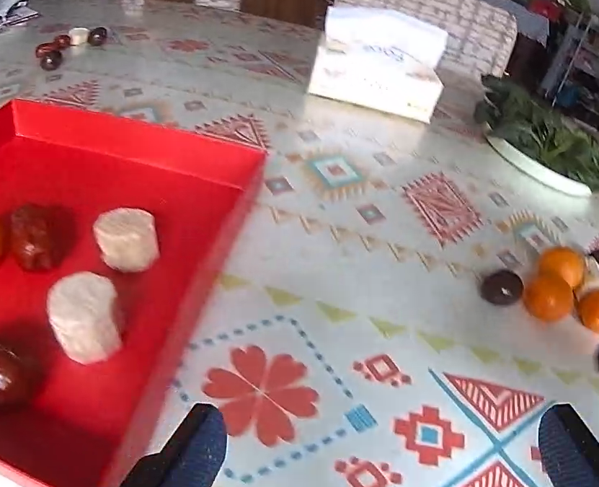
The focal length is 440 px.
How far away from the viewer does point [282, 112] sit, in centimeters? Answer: approx. 42.1 cm
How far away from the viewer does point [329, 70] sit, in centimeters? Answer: approx. 43.6 cm
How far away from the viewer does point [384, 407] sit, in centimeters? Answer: approx. 20.5 cm
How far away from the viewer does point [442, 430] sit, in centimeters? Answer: approx. 19.8 cm
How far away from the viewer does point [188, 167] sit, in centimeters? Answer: approx. 30.8 cm
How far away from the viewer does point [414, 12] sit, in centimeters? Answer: approx. 84.5 cm
